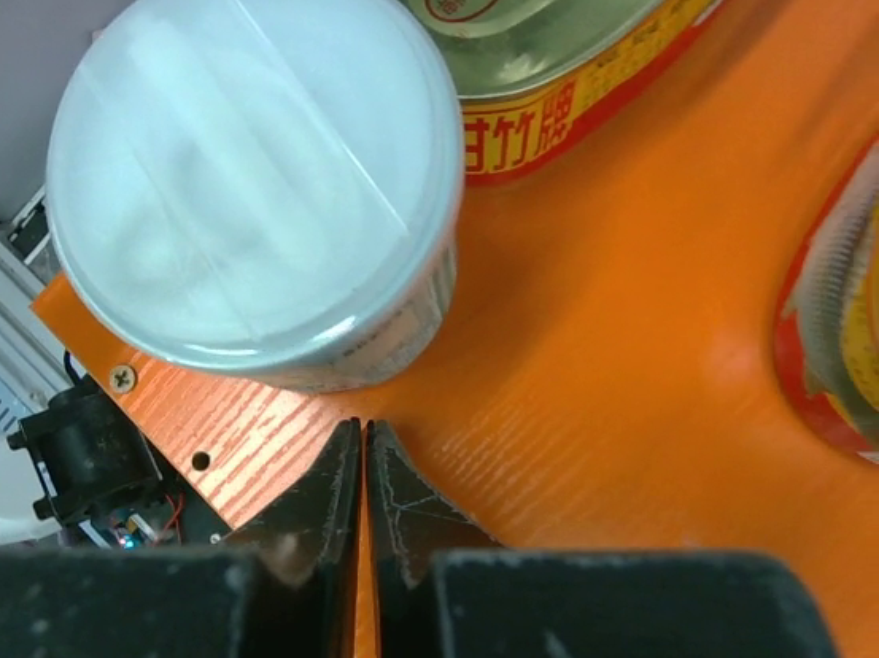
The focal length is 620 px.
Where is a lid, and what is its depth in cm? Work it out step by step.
Position in the image: (255, 166)
Edges: (46, 180), (461, 180)
Size in the image = 461 - 46 = 415 px
Physical size ~ 6.6 cm
Distance = focal length * physical size / size in the image = 620 * 6.6 / 415 = 9.9 cm
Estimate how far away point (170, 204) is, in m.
0.094
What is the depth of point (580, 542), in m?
0.145
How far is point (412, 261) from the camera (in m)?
0.088
